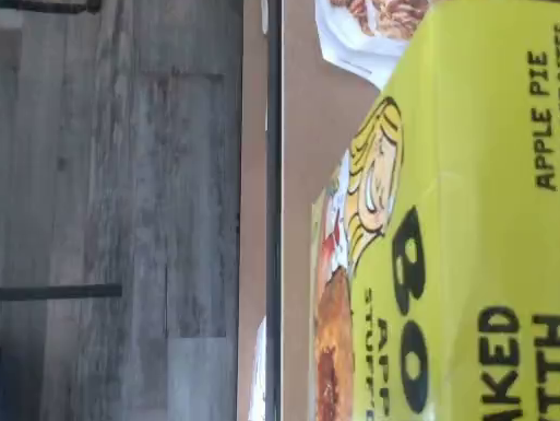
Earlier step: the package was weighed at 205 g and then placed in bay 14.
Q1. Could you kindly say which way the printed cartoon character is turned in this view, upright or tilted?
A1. Tilted

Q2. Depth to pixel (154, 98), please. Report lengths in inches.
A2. ~41.5 inches

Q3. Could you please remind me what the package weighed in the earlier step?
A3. The package weighed 205 g.

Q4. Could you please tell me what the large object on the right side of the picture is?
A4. A yellow food box

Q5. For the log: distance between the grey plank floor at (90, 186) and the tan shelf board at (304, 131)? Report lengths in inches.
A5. ~30.4 inches

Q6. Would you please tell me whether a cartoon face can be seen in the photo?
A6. Yes, there is a smiling cartoon face with blond hair.

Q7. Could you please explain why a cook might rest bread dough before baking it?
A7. Resting lets the gluten relax and gives the yeast time to make the dough rise.

